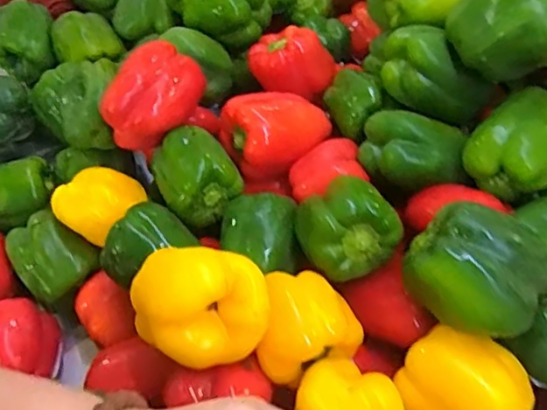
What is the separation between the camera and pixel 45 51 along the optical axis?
0.710m

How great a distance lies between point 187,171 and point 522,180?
275mm

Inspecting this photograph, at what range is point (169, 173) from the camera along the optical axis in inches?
20.15

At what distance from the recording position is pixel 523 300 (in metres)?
0.384

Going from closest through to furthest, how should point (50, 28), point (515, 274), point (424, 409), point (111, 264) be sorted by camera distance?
point (515, 274) < point (424, 409) < point (111, 264) < point (50, 28)

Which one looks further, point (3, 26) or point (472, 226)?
point (3, 26)

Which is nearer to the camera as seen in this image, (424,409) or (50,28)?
(424,409)

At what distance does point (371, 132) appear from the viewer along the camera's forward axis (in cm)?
51.2

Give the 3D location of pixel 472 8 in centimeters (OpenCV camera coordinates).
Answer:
(15.5, -15.4, 45.6)

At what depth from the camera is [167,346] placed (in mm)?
407

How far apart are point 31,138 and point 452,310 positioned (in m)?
0.526

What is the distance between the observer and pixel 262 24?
638mm

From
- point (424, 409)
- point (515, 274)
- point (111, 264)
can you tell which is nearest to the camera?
point (515, 274)

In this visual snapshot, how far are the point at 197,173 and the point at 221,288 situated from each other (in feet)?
0.464

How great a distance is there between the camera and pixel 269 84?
1.941ft

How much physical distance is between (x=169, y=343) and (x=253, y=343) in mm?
57

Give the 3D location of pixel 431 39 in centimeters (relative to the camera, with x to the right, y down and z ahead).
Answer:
(13.2, -13.8, 48.8)

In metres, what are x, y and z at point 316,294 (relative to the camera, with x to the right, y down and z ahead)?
(0.032, 0.066, 0.445)

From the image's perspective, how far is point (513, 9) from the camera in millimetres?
434

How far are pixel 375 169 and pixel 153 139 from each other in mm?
205

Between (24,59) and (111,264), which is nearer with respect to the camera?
(111,264)

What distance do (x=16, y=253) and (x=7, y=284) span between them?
0.121 ft

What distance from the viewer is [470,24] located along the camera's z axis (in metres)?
0.456
